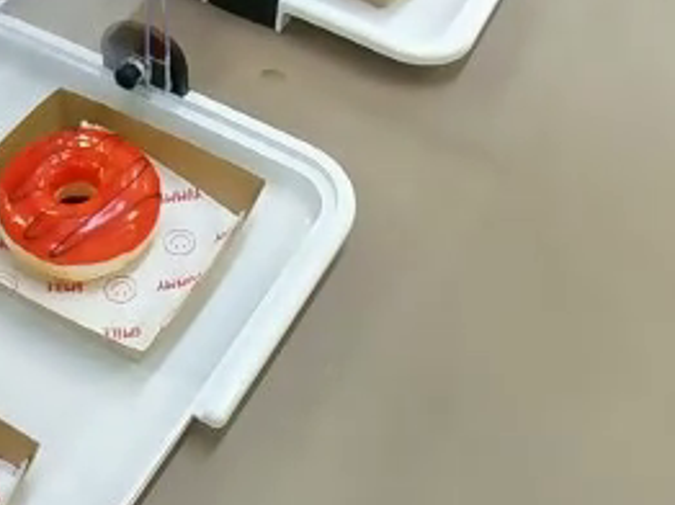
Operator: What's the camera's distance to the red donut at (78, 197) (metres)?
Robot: Approximately 0.494 m
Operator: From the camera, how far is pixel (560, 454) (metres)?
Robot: Approximately 0.487 m
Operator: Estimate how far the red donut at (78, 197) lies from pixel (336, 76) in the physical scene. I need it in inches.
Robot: Approximately 8.2 in
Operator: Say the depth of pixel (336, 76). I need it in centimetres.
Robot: Approximately 61.9 cm
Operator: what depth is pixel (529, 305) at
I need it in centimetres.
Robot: Approximately 53.8 cm
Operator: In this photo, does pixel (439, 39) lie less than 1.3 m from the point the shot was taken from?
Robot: Yes
